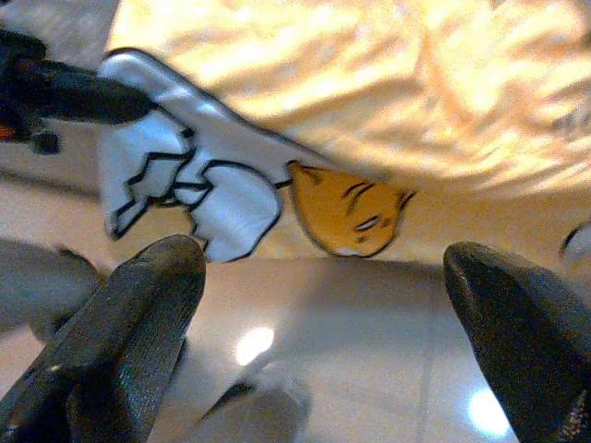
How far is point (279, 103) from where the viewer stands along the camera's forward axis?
26.7cm

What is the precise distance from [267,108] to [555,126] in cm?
22.8

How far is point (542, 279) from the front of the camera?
0.072m

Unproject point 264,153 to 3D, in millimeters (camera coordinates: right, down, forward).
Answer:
(-24, -53, 305)

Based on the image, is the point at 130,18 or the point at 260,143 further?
the point at 260,143

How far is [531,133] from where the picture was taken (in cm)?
30.5

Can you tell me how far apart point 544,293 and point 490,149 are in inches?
11.19

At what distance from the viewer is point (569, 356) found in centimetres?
6.0

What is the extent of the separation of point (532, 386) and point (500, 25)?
0.309m

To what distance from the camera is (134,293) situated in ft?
0.224

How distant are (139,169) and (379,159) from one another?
19.5 cm

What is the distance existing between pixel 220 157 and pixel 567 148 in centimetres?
27.9

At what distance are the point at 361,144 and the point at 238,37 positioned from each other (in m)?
0.120

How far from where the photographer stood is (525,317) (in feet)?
0.227

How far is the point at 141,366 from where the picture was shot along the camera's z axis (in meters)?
0.067

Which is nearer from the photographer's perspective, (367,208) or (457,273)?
(457,273)

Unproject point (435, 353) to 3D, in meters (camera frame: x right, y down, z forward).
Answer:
(0.254, 0.242, 0.675)

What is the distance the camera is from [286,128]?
0.914 feet

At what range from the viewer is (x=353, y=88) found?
26.6 cm

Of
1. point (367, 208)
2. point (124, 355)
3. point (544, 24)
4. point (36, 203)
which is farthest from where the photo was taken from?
point (36, 203)

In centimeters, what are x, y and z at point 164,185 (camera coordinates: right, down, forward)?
(-11.0, -2.9, 31.9)

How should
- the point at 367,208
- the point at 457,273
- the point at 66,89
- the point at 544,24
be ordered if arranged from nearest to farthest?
1. the point at 457,273
2. the point at 66,89
3. the point at 544,24
4. the point at 367,208

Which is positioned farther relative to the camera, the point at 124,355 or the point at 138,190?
the point at 138,190
